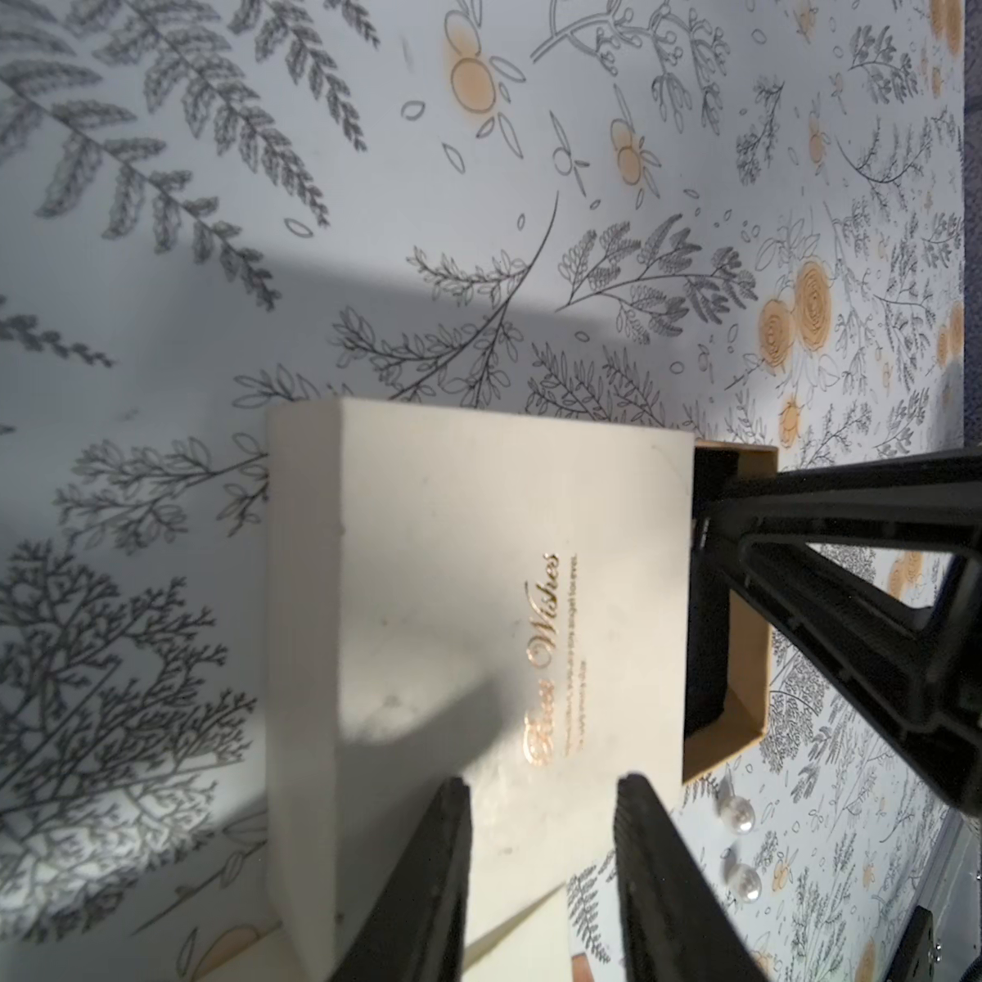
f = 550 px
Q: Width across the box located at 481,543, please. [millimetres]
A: 95 mm
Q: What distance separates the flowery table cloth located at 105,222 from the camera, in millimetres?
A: 89 mm
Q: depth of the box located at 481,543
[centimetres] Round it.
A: 10 cm
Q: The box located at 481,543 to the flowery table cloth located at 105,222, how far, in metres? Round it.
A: 0.08 m
